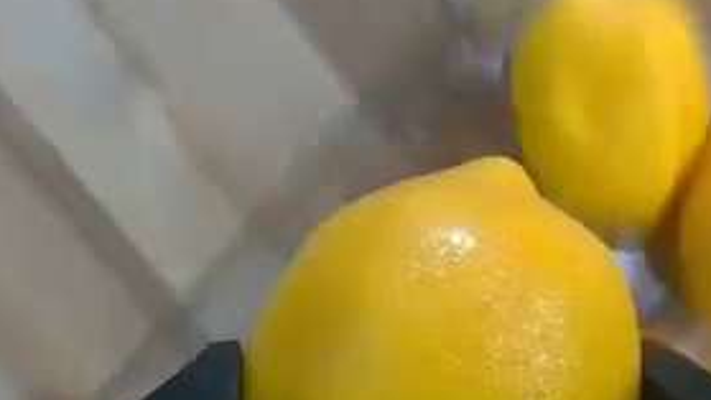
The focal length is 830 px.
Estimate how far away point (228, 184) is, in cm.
27.2
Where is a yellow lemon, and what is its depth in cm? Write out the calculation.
Pixel: (610, 85)
Edge pixels: (521, 42), (699, 142)
Apparent size = sqrt((699 - 521)**2 + (142 - 42)**2) = 204 px
Physical size ~ 5.3 cm
Depth = focal length * physical size / apparent size = 830 * 5.3 / 204 = 21.6 cm
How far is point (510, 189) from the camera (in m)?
0.100
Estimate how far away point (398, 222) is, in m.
0.091
